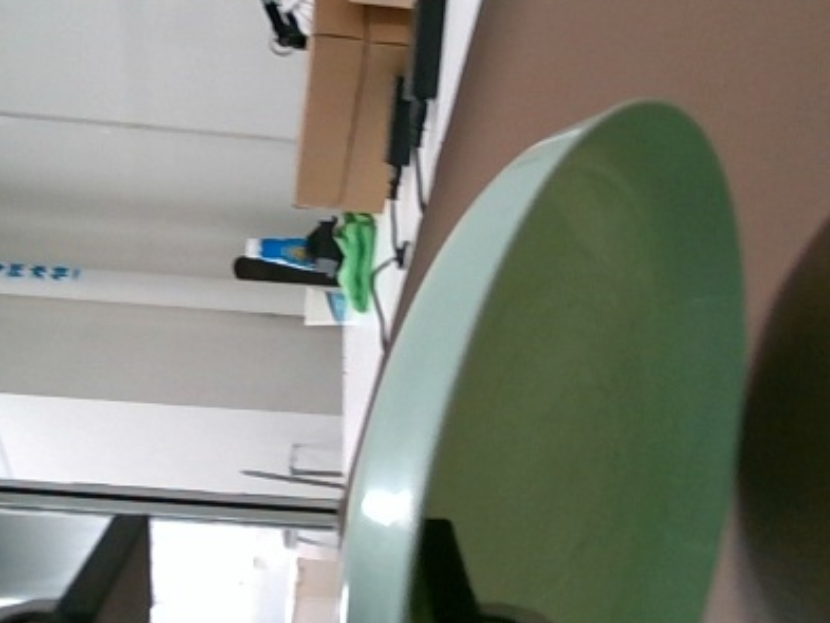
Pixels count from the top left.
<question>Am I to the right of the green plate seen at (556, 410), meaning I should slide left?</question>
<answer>No.</answer>
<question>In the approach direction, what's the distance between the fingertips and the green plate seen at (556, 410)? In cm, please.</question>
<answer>About 4.5 cm.</answer>
